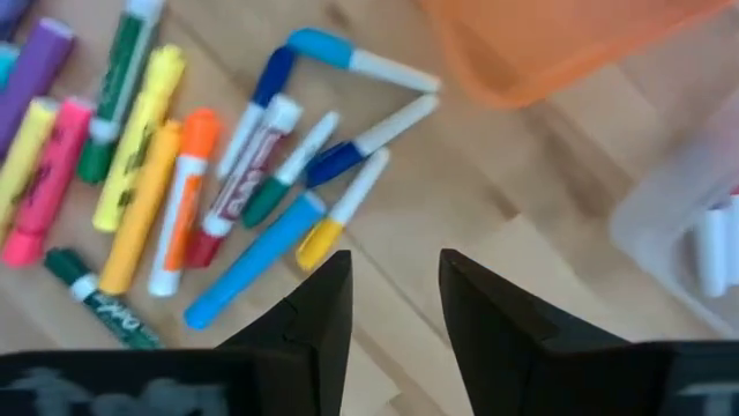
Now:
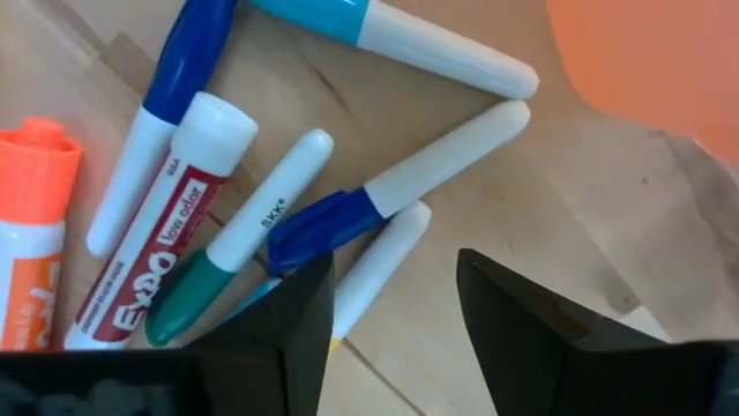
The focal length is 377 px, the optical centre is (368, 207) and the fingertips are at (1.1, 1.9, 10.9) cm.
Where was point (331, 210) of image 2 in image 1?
[338, 151]
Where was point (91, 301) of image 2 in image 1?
[219, 196]
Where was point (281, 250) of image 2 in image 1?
[313, 172]
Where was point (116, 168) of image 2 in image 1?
[234, 131]
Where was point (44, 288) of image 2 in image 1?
[196, 190]
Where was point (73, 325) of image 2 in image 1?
[209, 210]
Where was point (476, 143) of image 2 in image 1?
[410, 115]
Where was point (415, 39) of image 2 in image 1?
[376, 66]
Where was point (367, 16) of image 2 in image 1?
[353, 56]
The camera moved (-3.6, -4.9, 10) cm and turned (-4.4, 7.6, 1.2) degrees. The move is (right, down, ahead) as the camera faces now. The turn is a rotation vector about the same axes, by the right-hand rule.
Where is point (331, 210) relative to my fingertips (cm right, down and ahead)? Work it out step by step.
Match in image 1: (338, 151)
Lens distortion: small
With the camera's turn undone = (338, 151) rotated by (4.4, -7.6, -1.2) degrees = (284, 121)
Disparity in y = 121 - 210 = -89 px
Pixels from centre = 121 - 207 = -86 px
Depth = (focal length * move down - pixels from centre * move ahead) / disparity = (377 * (-4.9) - (-86) * 10) / (-89) = (-1847.3 - (-860)) / (-89) = -987.3 / (-89) = 11.1 cm
Right of the camera = (x - centre x) * depth / focal length = (331 - 368) * 11.1 / 377 = -1.1 cm
Down from the camera = (y - centre y) * depth / focal length = (210 - 207) * 11.1 / 377 = 0.1 cm
From the fingertips = (right, down, depth) - fingertips = (-1.1, 0.1, 11.1) - (1.1, 1.9, 10.9) = (-2.2, -1.8, 0.2) cm
If I closed now, would that point be between the fingertips? maybe
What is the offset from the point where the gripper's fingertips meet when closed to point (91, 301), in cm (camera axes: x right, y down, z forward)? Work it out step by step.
Match in image 1: (219, 196)
Lens distortion: small
With the camera's turn undone = (219, 196) rotated by (4.4, -7.6, -1.2) degrees = (156, 169)
Disparity in y = 169 - 301 = -132 px
Pixels from centre = 169 - 207 = -38 px
Depth = (focal length * move down - pixels from centre * move ahead) / disparity = (377 * (-4.9) - (-38) * 10) / (-132) = (-1847.3 - (-380)) / (-132) = -1467.3 / (-132) = 11.1 cm
Right of the camera = (x - centre x) * depth / focal length = (91 - 368) * 11.1 / 377 = -8.2 cm
Down from the camera = (y - centre y) * depth / focal length = (301 - 207) * 11.1 / 377 = 2.8 cm
From the fingertips = (right, down, depth) - fingertips = (-8.2, 2.8, 11.1) - (1.1, 1.9, 10.9) = (-9.3, 0.9, 0.2) cm
If I closed now, would that point be between the fingertips? no
